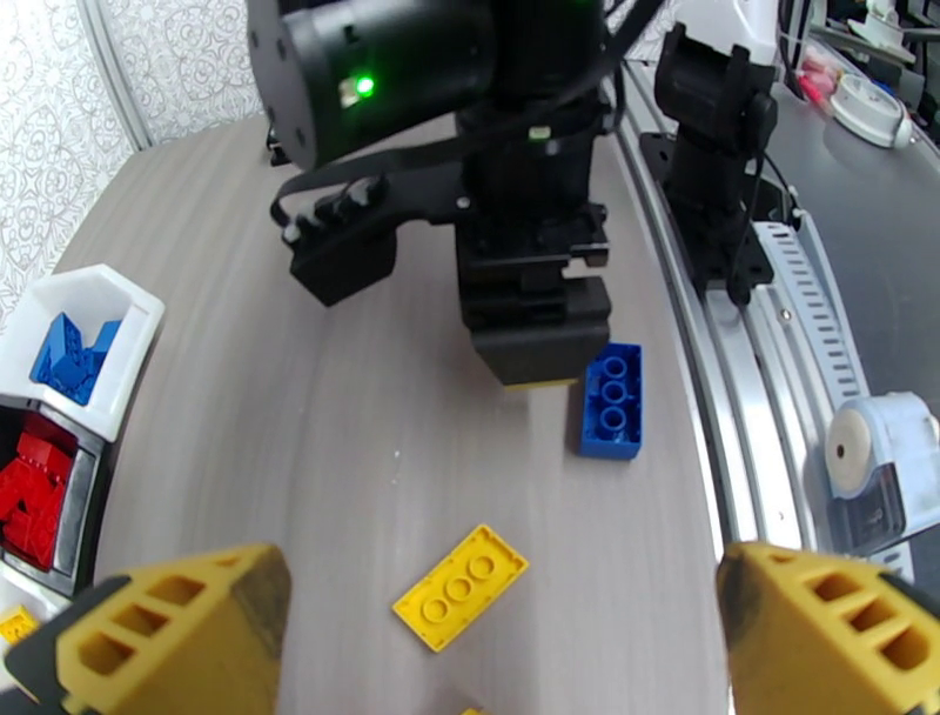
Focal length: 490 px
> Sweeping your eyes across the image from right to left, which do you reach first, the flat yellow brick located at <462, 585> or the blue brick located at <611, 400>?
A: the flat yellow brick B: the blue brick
B
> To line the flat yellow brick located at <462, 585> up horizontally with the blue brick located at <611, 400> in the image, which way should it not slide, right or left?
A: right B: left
B
